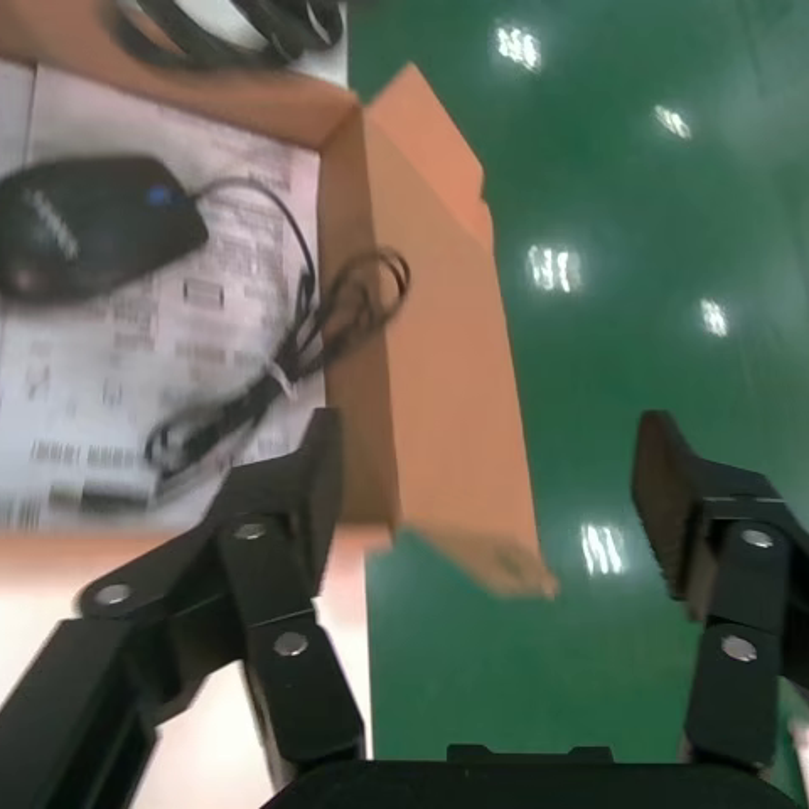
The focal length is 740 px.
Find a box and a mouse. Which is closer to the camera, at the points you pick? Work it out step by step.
Box: at (423, 388), depth ≈ 35.8 cm
Mouse: at (86, 219), depth ≈ 29.6 cm
Comparison: 29.6 < 35.8
Closer: mouse
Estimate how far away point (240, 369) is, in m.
0.34
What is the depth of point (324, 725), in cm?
7.9
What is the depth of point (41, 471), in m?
0.28
